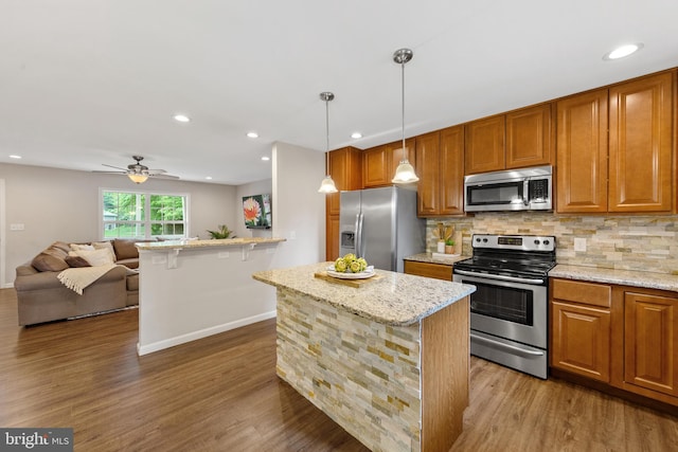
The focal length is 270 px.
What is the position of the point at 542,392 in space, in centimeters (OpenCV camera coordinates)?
(155, 127, 209)

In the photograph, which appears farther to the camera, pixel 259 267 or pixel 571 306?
pixel 259 267

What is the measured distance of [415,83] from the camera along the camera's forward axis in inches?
83.4

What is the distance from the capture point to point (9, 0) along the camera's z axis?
52.1 inches

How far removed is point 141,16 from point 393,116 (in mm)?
2089

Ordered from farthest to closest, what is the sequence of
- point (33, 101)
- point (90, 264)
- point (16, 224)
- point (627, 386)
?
point (16, 224)
point (90, 264)
point (33, 101)
point (627, 386)

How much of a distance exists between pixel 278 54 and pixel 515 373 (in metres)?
3.09

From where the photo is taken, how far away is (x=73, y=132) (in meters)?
3.28

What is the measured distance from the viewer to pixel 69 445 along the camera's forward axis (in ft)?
5.23

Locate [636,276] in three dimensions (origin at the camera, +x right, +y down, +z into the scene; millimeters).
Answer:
(2182, 373, 2014)

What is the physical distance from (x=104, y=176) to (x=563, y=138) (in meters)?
7.97

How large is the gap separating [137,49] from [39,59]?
0.73 m

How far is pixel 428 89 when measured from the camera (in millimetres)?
2221

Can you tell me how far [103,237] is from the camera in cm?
607

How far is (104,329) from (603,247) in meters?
5.34

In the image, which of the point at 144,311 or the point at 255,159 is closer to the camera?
the point at 144,311

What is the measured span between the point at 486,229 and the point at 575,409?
1.73 m

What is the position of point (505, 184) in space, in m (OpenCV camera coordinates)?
(1.65, -0.41, 2.72)

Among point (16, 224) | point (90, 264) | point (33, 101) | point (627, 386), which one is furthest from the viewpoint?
point (16, 224)

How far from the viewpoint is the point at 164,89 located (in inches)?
87.4

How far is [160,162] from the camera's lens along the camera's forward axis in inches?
197

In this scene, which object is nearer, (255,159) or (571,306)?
(571,306)

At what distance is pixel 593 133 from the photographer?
7.38 feet
